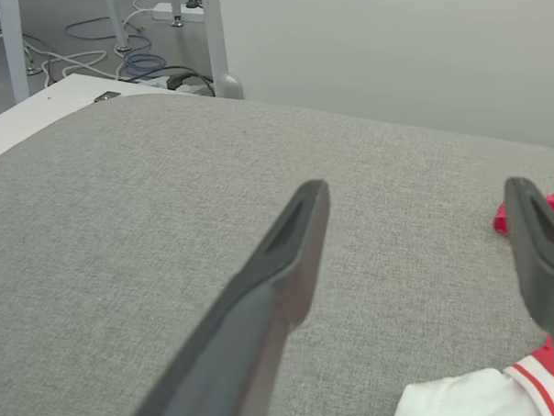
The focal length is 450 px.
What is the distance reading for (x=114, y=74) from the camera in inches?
52.71

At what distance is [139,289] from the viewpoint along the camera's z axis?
291 mm

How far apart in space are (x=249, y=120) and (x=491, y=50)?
1.163 feet

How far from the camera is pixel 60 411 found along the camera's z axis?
244mm

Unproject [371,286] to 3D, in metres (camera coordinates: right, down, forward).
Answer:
(0.057, 0.048, 0.273)

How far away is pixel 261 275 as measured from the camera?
8.1 cm

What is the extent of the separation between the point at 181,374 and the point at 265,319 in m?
0.014

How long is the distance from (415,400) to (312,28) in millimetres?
567

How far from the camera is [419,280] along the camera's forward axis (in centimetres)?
27.1

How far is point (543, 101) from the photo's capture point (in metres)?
0.561

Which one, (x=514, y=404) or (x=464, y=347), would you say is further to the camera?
(x=464, y=347)

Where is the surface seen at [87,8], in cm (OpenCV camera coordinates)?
(-66.5, -71.6, 174.0)

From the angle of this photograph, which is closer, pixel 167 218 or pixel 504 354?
pixel 504 354

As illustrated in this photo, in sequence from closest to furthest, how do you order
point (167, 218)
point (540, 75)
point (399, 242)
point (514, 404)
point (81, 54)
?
point (514, 404) < point (399, 242) < point (167, 218) < point (540, 75) < point (81, 54)

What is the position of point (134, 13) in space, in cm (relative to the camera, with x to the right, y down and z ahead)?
(-49.8, -69.4, 169.6)

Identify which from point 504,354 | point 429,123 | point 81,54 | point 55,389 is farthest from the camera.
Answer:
point 81,54

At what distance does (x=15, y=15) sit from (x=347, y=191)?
0.981 m

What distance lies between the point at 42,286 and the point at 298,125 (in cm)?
23.6

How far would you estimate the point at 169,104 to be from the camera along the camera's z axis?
0.488 m

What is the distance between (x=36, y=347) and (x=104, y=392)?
49mm

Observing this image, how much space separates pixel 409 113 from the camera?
66.7 centimetres

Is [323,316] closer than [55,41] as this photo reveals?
Yes

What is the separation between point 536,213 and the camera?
82 millimetres
